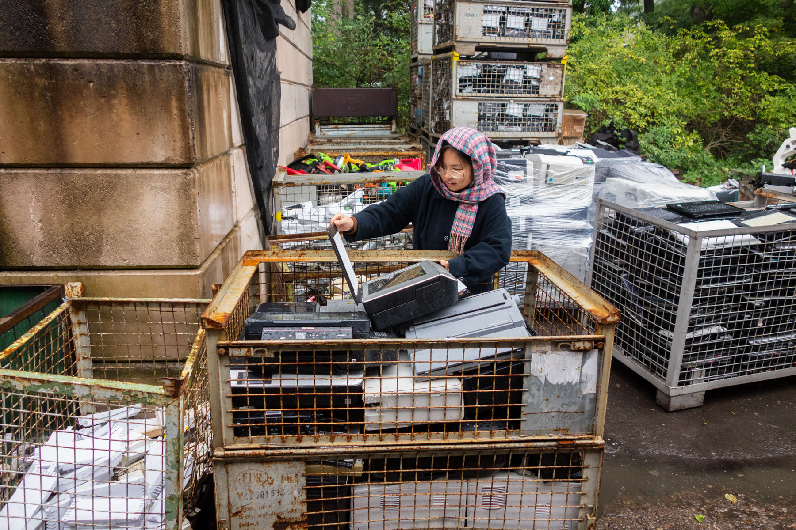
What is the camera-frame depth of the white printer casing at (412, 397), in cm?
182.2
